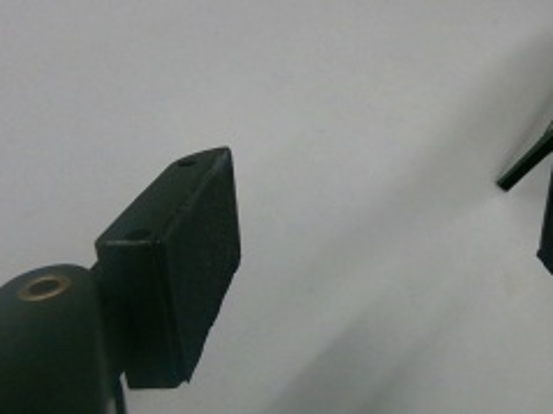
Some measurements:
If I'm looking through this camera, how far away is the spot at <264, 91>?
21.2 cm

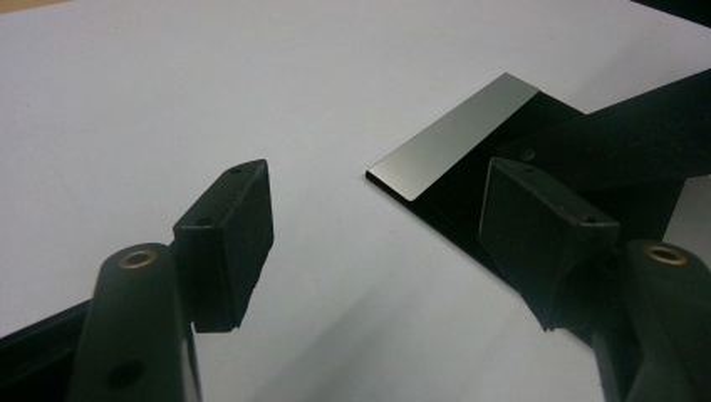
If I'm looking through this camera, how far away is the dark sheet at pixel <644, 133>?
15.7 cm

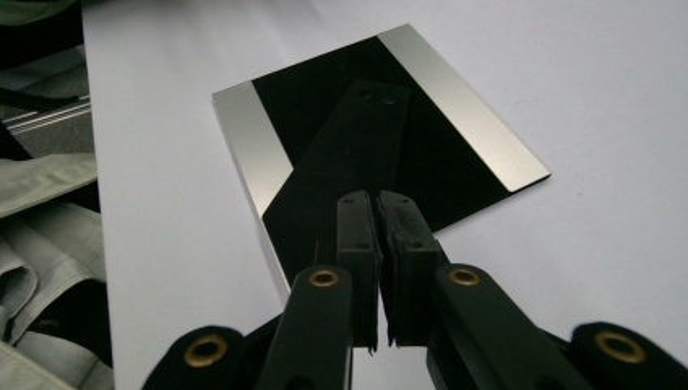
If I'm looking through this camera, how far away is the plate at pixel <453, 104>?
23.2 cm

